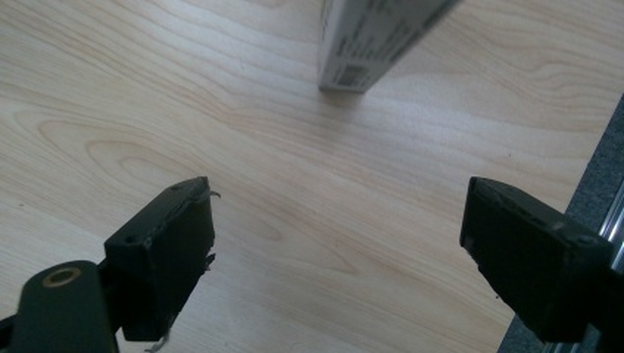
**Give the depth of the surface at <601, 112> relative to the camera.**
The surface at <601, 112> lies at roughly 18.8 centimeters from the camera.

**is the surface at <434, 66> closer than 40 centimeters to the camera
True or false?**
True

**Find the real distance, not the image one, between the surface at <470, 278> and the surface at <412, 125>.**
The vector from the surface at <470, 278> to the surface at <412, 125> has a length of 9.9 centimeters.

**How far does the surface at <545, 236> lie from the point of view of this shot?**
From the viewpoint of this photo, the surface at <545, 236> is 6.6 centimeters away.

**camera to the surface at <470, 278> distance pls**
From the viewpoint of this photo, the surface at <470, 278> is 19.3 centimeters away.

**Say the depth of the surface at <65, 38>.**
From where the picture was taken, the surface at <65, 38> is about 18.3 centimeters away.

